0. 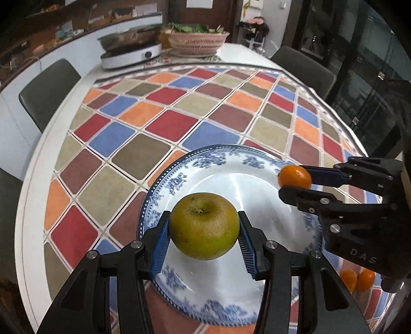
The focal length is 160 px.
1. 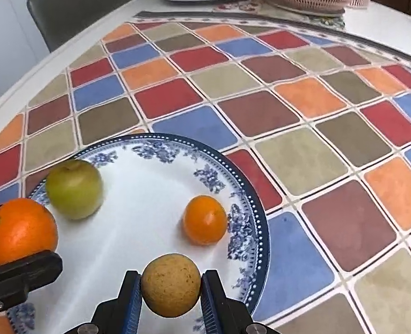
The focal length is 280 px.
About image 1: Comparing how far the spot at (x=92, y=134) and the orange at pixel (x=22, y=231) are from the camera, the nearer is the orange at pixel (x=22, y=231).
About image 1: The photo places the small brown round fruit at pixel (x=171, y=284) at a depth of 10.1 centimetres.
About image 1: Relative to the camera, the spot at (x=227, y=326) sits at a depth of 7.5 centimetres.
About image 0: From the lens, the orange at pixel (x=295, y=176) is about 13.1 centimetres away.
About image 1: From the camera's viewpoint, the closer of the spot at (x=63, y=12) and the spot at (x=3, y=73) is the spot at (x=63, y=12).
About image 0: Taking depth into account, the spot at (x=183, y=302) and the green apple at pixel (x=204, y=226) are 9.4 centimetres apart.
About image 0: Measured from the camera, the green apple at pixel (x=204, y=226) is 8.8 centimetres away.
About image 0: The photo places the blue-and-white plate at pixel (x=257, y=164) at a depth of 20.3 centimetres.
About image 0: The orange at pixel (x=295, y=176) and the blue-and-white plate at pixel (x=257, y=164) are 7.5 centimetres apart.
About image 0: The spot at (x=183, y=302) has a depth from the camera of 11.0 centimetres.
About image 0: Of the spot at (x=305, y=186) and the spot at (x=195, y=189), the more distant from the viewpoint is the spot at (x=195, y=189).
